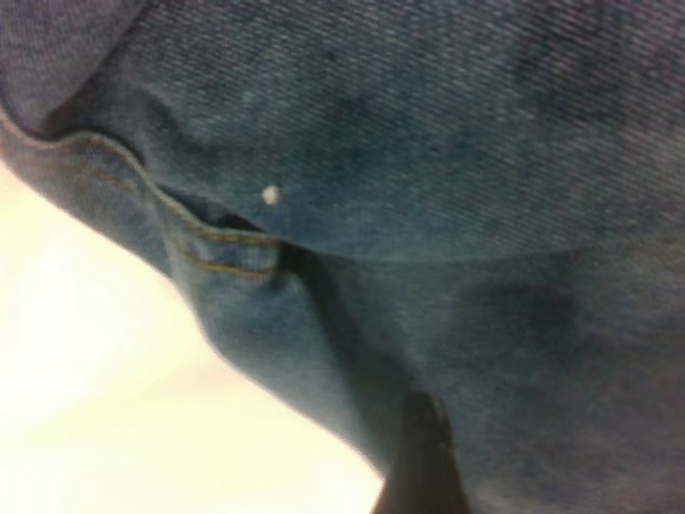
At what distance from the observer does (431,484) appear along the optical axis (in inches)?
3.60

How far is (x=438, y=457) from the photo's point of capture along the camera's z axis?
0.099 meters

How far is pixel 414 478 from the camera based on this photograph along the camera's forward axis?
9.4 centimetres

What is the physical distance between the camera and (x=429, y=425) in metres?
0.109
